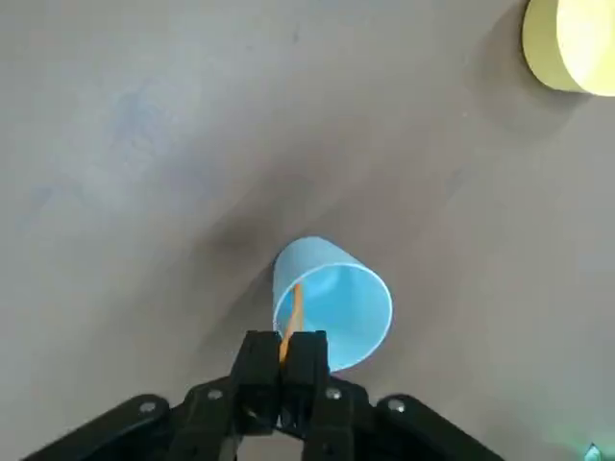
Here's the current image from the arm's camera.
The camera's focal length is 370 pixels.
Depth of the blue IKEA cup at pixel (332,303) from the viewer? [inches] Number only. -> 11.7
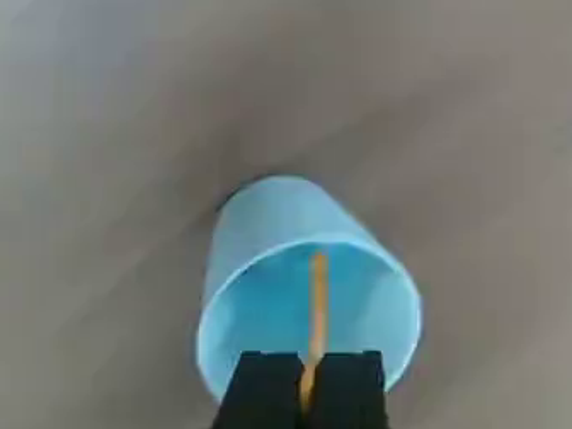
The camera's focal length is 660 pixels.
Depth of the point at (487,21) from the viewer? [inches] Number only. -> 10.9
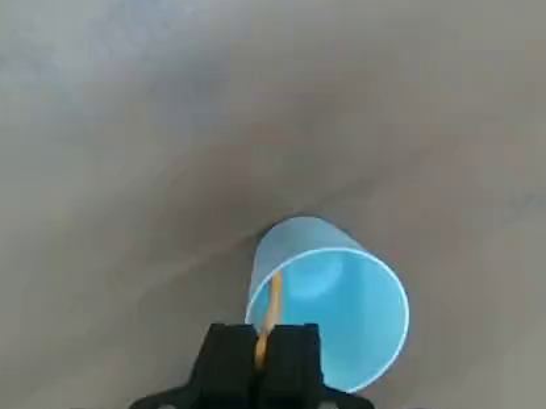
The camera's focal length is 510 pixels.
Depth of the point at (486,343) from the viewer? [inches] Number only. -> 13.9
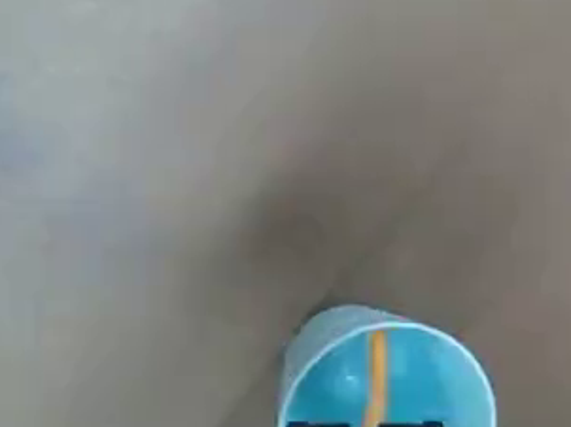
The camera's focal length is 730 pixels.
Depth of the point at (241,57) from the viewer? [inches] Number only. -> 11.8
